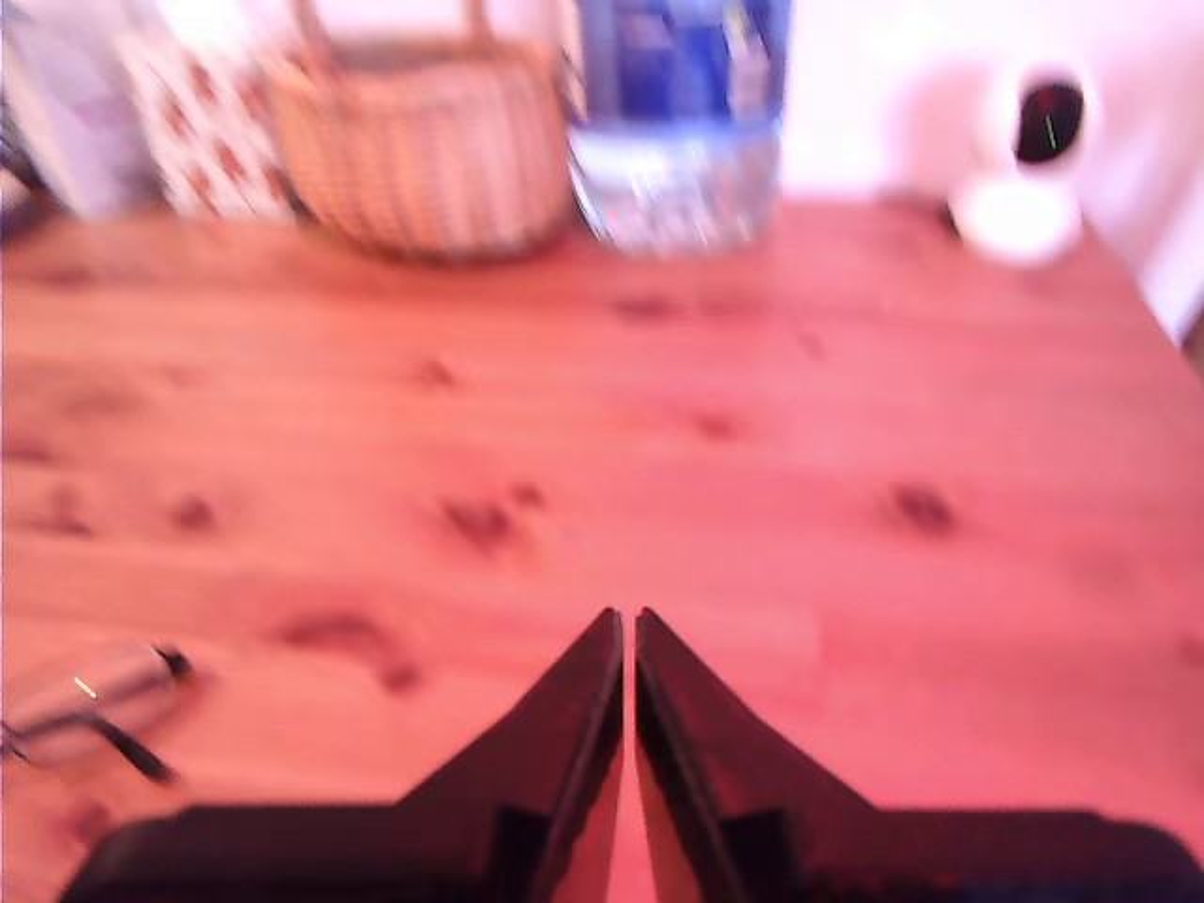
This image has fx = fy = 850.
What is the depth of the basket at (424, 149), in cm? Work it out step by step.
Physical span ≈ 19.7 cm
Edge pixels: (277, 130), (565, 130)
Span in the image = 565 − 277 = 288 px
Distance = focal length × physical span ÷ span in the image = 850 × 19.7 ÷ 288 = 58.1 cm
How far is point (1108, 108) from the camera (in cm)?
61.3
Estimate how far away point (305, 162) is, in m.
0.583
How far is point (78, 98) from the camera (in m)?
0.653
